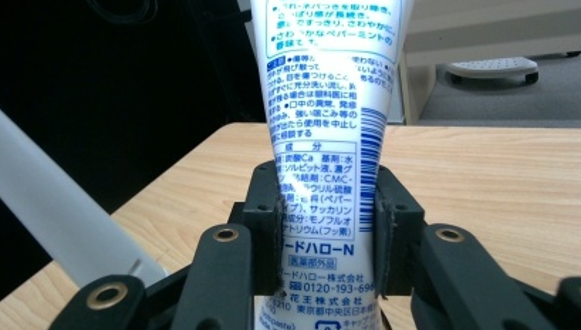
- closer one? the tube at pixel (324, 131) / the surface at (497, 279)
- The surface at (497, 279)
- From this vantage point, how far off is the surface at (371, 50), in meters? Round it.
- About 0.08m
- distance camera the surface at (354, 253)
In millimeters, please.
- About 81mm
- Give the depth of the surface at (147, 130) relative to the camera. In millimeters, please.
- About 1108mm
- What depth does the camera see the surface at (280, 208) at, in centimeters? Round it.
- About 8cm
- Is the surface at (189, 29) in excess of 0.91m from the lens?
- Yep
